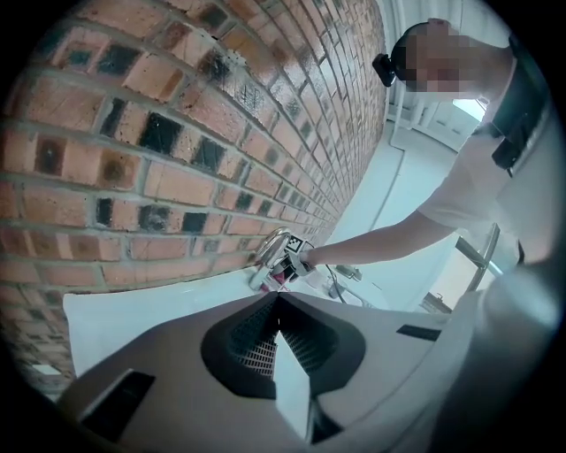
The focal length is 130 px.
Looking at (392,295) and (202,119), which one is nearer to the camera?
(202,119)

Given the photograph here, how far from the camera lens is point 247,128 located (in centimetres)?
20.4

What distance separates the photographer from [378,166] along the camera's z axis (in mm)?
1334

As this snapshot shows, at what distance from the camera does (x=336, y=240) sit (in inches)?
61.02

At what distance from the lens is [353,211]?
1.473 meters

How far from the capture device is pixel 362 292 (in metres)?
0.965

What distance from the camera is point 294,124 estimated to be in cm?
27.4

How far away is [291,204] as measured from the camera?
46.6 centimetres

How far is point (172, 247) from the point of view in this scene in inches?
8.43

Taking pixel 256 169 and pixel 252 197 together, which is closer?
pixel 256 169

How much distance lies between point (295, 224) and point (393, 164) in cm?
162.7

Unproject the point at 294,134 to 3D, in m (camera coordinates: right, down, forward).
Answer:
(0.038, -0.219, 0.293)

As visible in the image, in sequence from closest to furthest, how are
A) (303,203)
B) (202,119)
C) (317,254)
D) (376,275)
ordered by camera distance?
(202,119) → (317,254) → (303,203) → (376,275)

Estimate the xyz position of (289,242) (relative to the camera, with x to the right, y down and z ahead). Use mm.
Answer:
(41, 73, 492)

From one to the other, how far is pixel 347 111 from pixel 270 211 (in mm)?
514

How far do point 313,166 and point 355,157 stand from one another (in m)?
0.605

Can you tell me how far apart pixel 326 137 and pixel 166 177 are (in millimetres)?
475
